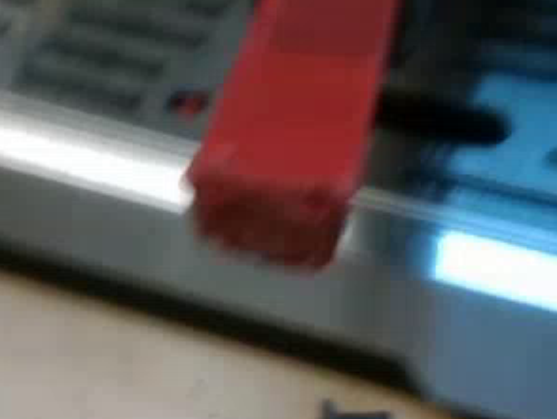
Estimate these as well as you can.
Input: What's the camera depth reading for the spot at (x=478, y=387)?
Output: 11.3 inches
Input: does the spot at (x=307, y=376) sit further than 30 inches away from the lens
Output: no
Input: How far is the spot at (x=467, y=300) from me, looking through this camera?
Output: 10.9 inches
